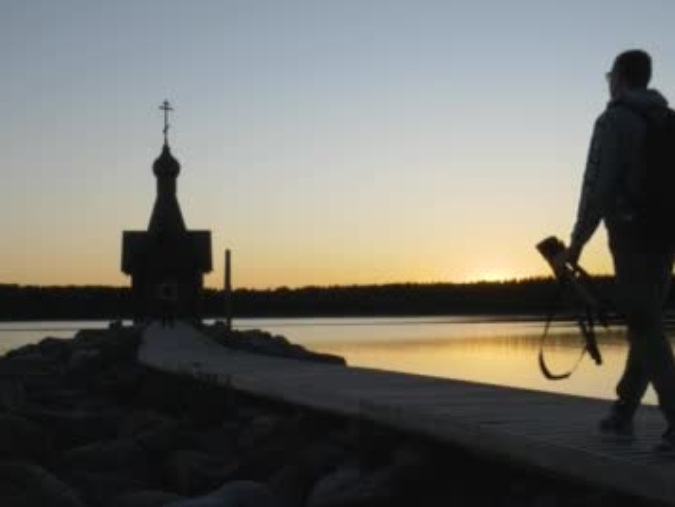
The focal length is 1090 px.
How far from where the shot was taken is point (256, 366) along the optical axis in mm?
15288

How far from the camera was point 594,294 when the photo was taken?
20.6 ft

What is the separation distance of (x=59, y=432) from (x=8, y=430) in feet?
9.86

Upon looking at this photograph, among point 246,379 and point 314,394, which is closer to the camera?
point 314,394

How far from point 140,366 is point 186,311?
96.5 feet

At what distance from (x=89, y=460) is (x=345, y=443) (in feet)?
8.49

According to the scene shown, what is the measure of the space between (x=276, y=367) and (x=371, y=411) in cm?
590

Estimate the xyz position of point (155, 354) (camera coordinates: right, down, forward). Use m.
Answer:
(-3.10, 1.73, 18.73)

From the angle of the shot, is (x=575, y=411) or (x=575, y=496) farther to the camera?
(x=575, y=411)

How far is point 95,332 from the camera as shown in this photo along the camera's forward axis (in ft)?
111

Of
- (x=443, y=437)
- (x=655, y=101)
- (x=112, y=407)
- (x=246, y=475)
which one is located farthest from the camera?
(x=112, y=407)

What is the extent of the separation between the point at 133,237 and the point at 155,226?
1.42 meters

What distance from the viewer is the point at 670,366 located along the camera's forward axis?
5.73 m

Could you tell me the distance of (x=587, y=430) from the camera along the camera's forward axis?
23.2ft

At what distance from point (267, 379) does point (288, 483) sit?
120 inches

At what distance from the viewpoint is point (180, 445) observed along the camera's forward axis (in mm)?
11408

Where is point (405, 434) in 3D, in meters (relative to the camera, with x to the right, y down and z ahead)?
(0.55, 1.46, 8.77)

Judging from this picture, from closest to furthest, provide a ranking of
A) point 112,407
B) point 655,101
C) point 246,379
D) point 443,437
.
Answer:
point 655,101 → point 443,437 → point 246,379 → point 112,407

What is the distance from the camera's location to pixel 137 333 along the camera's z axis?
2547 cm

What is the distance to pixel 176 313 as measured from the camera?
4656cm

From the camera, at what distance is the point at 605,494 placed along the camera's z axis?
635 centimetres

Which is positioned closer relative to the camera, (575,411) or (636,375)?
(636,375)

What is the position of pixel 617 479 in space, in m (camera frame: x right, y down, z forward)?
(1.50, 1.21, 5.79)
